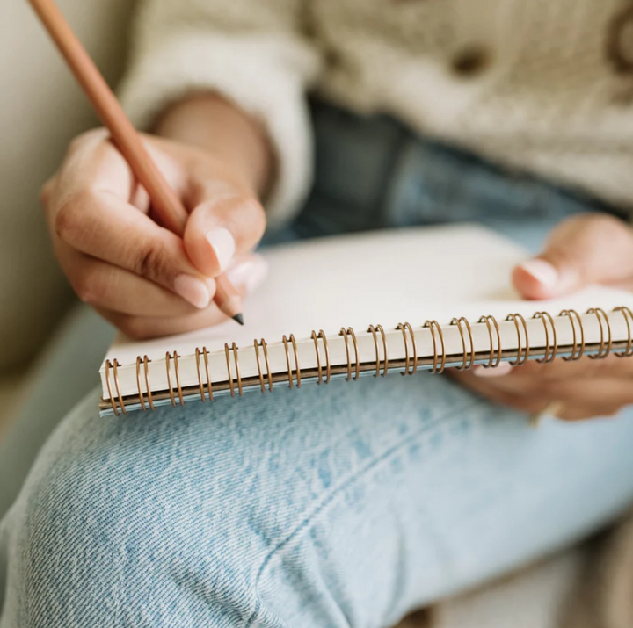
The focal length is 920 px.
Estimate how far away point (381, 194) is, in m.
0.481
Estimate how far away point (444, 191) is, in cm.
47.0
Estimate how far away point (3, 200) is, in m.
0.490
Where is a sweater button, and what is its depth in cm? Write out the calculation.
Position in the image: (470, 61)
Opposite edges: (452, 68), (489, 54)
Size in the image = sqrt((489 - 452)**2 + (68 - 54)**2) = 40 px
Actual size ~ 2.0 cm
Depth = focal length * actual size / size in the image = 920 * 2.0 / 40 = 46.0 cm
